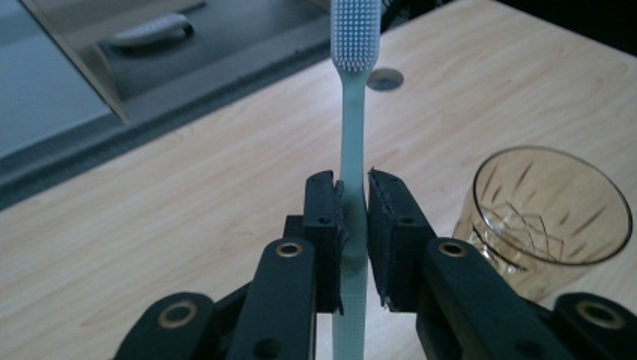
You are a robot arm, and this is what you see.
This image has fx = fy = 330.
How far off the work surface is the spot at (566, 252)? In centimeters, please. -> Its height is 4.4 cm.
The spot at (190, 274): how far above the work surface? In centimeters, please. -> Its height is 0.0 cm.
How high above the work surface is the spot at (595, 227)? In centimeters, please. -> Its height is 7.7 cm.
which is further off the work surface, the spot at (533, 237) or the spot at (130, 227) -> The spot at (533, 237) is higher.
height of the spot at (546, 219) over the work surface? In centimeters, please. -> Its height is 4.5 cm.
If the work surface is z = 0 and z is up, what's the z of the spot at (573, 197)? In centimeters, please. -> It's 7.5 cm up.
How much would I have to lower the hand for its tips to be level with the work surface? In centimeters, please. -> The tips are 16.7 cm up.
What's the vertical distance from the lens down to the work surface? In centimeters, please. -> The camera is at 26.4 cm.
